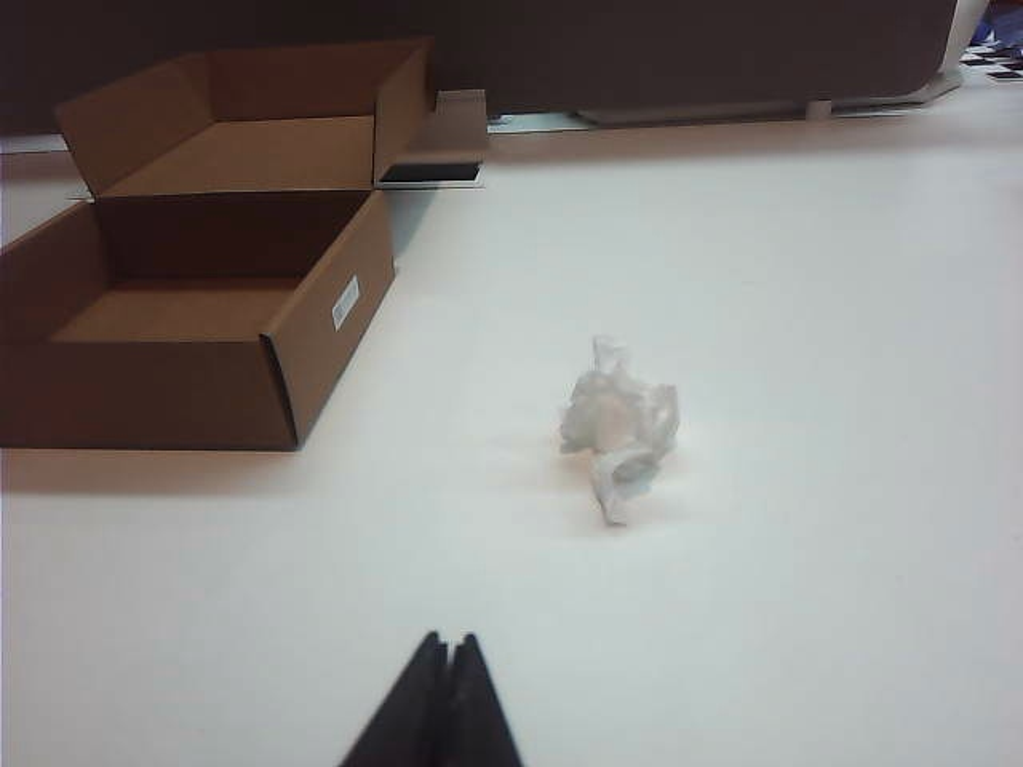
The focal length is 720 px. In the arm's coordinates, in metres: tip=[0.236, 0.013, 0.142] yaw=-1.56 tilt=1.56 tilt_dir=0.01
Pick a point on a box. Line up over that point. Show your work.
Box: at (189, 310)
Spot straight below the gripper: below the picture
Error right in the picture ≈ -0.215 m
Error up in the picture ≈ 0.347 m
Picture right, in the arm's axes = (cos(yaw), sin(yaw)) = (cos(-1.56), sin(-1.56)) = (0.011, -1.000)
Picture up, in the arm's axes = (-sin(yaw), cos(yaw)) = (1.000, 0.011)
Move = error right × picture right + error up × picture up = -0.215 × (0.011, -1.000) + 0.347 × (1.000, 0.011) = (0.345, 0.219) m
Goal = tip + move = (0.236, 0.013) + (0.345, 0.219) = (0.581, 0.232) m
Length of the move = √(0.345² + 0.219²) = 0.409 m
Lined up already (within 0.02 m)? 0.409 ≥ 0.02, so no
